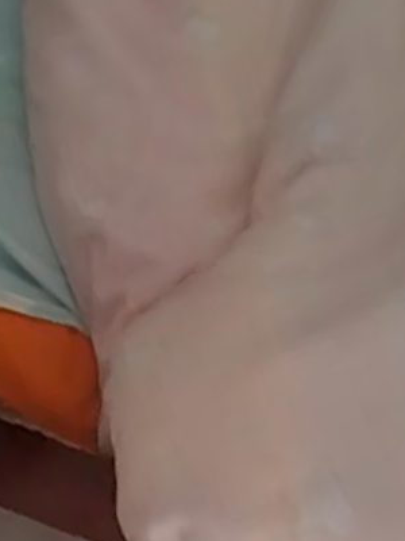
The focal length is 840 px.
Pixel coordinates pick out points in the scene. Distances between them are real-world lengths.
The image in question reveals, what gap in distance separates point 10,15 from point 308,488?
512 mm

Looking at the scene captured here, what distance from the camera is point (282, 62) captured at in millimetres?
594

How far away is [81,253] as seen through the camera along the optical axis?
488 millimetres

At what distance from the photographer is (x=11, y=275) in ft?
1.646

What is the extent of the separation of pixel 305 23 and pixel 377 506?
427 millimetres

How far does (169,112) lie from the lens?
1.794ft

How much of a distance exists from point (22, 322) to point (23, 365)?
0.086 ft

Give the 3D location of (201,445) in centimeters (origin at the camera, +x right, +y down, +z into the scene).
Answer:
(0.0, 6.2, 29.0)

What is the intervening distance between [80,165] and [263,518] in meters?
0.303

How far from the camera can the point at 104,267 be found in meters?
0.474

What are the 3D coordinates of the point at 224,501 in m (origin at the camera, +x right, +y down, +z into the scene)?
(0.007, 0.077, 0.272)

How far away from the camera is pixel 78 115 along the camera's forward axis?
538 millimetres

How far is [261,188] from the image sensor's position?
1.613 ft

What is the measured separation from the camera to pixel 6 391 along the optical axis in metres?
0.502

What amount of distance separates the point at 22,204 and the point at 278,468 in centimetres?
33.8

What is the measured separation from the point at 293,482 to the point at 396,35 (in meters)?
0.426

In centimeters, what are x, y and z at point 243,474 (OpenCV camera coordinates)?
(1.4, 6.9, 27.7)

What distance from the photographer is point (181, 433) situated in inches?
11.67
